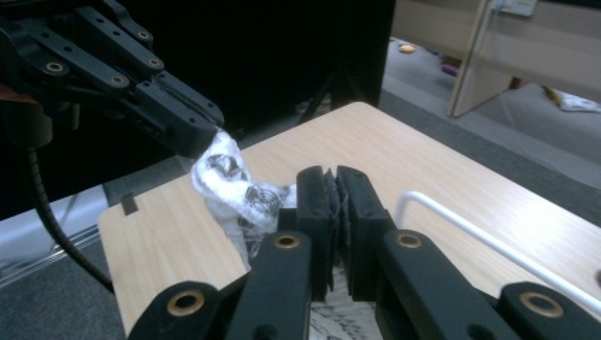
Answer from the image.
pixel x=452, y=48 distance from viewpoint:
5.2 feet
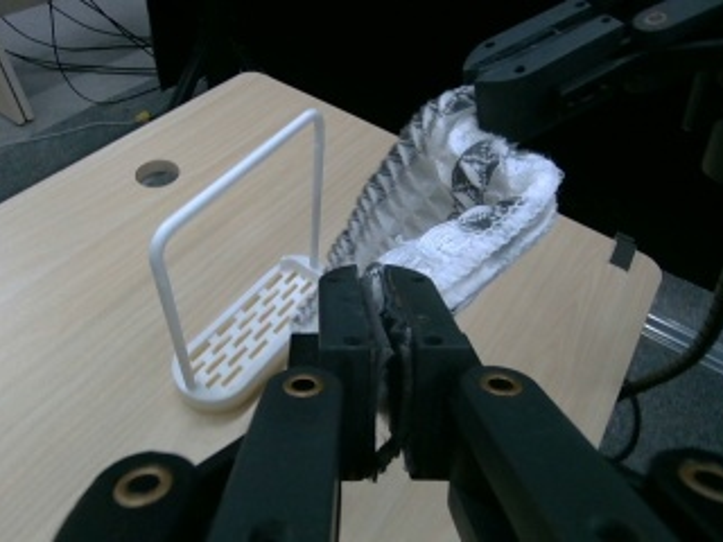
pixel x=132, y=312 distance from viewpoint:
1.4 feet
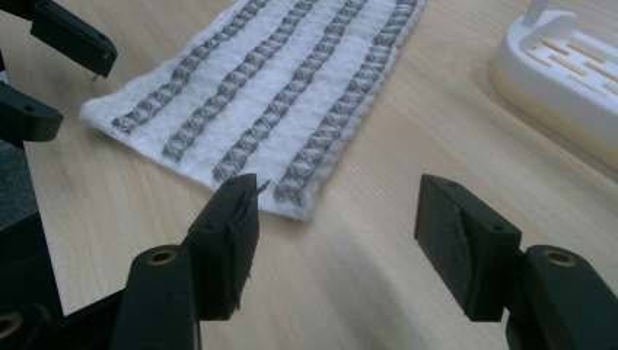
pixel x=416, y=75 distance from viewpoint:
0.6 feet
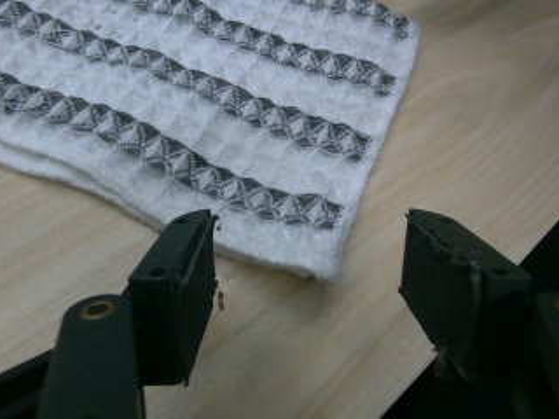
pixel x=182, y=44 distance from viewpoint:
0.5 feet
